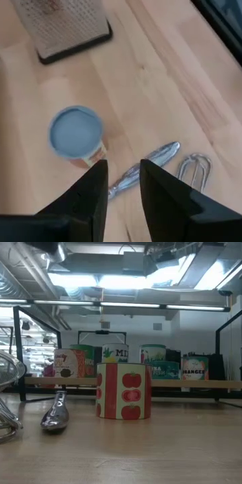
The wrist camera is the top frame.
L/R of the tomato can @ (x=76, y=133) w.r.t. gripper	Left.
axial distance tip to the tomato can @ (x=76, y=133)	13.8 centimeters.
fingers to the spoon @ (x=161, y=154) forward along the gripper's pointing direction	15.9 centimeters.
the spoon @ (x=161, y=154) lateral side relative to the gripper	Right.
